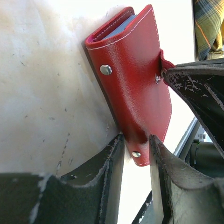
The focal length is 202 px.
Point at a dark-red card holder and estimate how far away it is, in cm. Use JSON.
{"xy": [134, 84], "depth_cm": 12.9}
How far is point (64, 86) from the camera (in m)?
0.104
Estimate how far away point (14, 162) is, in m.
0.082
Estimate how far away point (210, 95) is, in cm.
13.1
